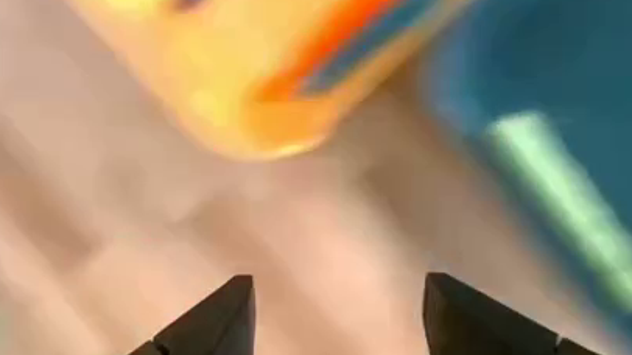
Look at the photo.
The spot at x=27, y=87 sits two hundred eighty-one millimetres from the camera.
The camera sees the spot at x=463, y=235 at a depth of two hundred seventy-three millimetres.
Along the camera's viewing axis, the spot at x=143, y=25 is two hundred seventy-two millimetres out.
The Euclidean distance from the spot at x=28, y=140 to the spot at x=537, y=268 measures two hundred ninety-two millimetres.
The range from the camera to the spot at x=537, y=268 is two hundred seventy-three millimetres.
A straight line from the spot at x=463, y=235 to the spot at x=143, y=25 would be two hundred four millimetres long.
